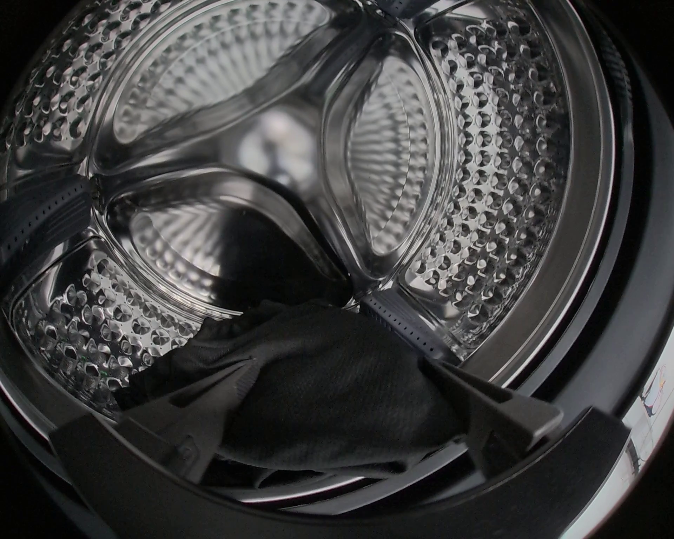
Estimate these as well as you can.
Q: How far apart, point to point, are the surface at (294, 122) and the surface at (243, 177)?
A: 72 millimetres
Q: Which has the larger distance to the camera, the surface at (403, 237) or the surface at (329, 116)?
A: the surface at (403, 237)
Q: Depth to the surface at (294, 122), please.
A: 144 millimetres
Q: the depth at the surface at (284, 138)?
A: 150 millimetres
Q: Could you check which is nearer to the camera, the surface at (243, 177) or the surface at (406, 262)?
A: the surface at (243, 177)
Q: What depth does the camera see the surface at (319, 151) at?
A: 165 millimetres
Q: Work out how far the surface at (284, 138) is from the surface at (403, 237).
A: 218 millimetres
Q: How far is the surface at (319, 151) away from the surface at (406, 262)?
A: 215 millimetres
